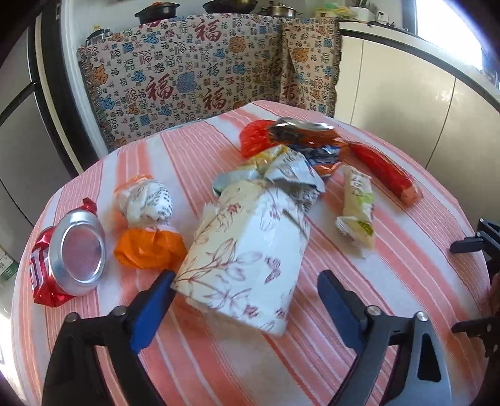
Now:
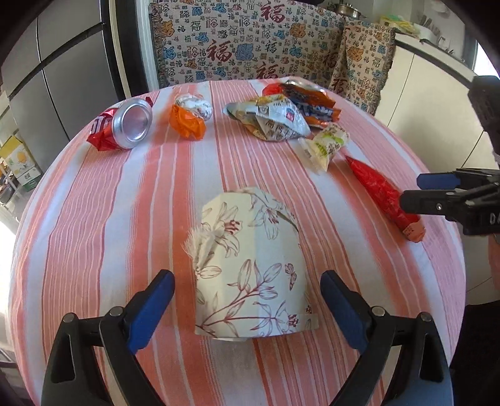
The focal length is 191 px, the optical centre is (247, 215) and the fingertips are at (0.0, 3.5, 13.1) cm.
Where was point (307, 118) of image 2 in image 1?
[317, 169]
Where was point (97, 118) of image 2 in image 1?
[33, 258]
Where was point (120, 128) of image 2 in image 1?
[63, 271]
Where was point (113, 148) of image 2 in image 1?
[70, 298]
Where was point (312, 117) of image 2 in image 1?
[321, 166]
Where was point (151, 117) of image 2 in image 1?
[101, 232]
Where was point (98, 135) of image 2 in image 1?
[44, 289]
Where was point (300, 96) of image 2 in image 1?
[298, 138]
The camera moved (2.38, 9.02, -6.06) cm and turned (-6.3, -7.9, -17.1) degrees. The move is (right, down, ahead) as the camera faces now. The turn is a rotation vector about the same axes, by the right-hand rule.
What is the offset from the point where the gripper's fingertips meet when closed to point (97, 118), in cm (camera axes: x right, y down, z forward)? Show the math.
In image 1: (33, 258)
Lens distortion: too large to triangulate
Estimated depth ≈ 14.7 cm
Right of the camera ≈ -17.2 cm
Down from the camera ≈ -11.1 cm
Offset = (right, down, depth) − fingertips = (-17.2, -11.1, 14.7) − (0.0, 3.5, 13.1) = (-17.2, -14.6, 1.6) cm
Between the fingers? no
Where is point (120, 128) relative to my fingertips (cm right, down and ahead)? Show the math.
In image 1: (63, 271)
Lens distortion: too large to triangulate
Estimated depth ≈ 16.3 cm
Right of the camera ≈ -14.3 cm
Down from the camera ≈ -9.8 cm
Offset = (right, down, depth) − fingertips = (-14.3, -9.8, 16.3) − (0.0, 3.5, 13.1) = (-14.3, -13.3, 3.2) cm
Between the fingers? no
